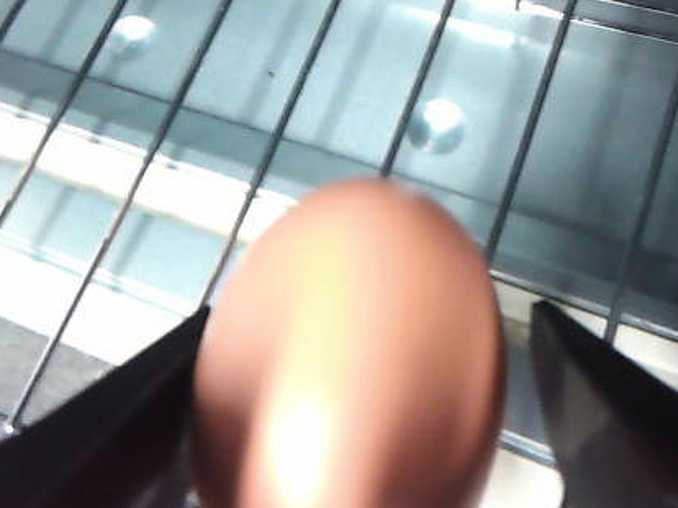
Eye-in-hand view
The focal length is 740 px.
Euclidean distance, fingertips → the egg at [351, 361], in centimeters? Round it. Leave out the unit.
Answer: 3
